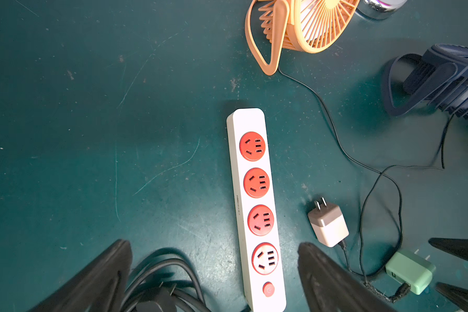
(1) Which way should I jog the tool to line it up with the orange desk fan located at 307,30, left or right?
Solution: right
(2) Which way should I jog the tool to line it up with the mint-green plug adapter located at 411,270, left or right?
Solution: right
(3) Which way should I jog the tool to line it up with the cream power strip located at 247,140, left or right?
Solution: right
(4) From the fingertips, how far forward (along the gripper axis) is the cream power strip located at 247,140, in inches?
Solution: 6
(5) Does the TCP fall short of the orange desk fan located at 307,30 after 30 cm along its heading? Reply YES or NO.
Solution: NO.
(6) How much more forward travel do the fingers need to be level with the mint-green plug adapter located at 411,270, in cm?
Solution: 10
